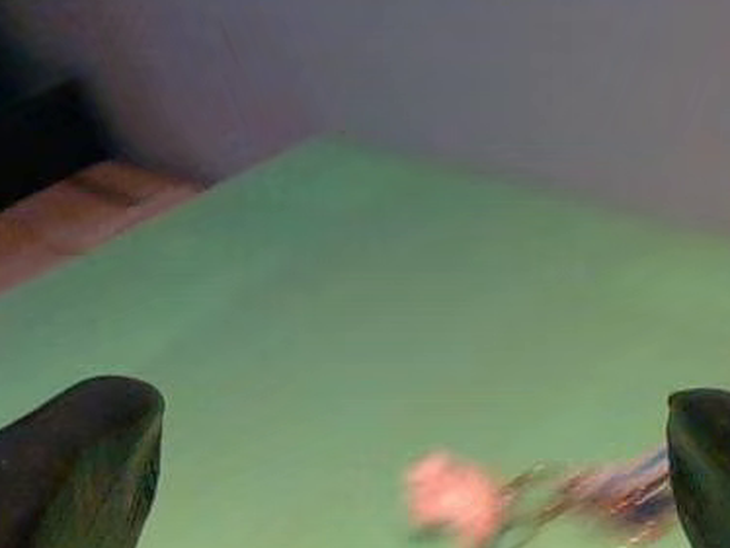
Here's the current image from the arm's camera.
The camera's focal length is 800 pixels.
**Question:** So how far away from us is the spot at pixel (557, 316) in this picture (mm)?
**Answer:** About 452 mm.

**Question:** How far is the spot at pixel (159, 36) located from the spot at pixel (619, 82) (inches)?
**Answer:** Best guess: 20.1 in.

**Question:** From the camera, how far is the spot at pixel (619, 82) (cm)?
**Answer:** The spot at pixel (619, 82) sits about 49.9 cm away.

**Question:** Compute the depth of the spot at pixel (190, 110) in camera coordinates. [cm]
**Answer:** Depth: 85.9 cm.

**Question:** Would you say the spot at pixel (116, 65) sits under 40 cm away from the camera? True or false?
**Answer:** False

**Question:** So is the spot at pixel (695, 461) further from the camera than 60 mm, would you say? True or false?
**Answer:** True

